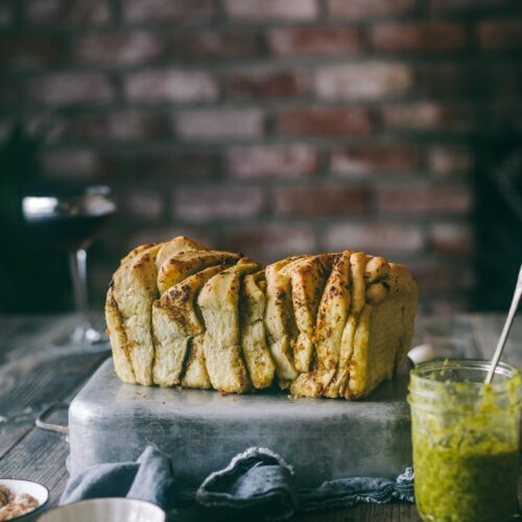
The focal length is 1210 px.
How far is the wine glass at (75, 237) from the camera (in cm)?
215.6
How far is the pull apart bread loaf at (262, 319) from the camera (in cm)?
153.6
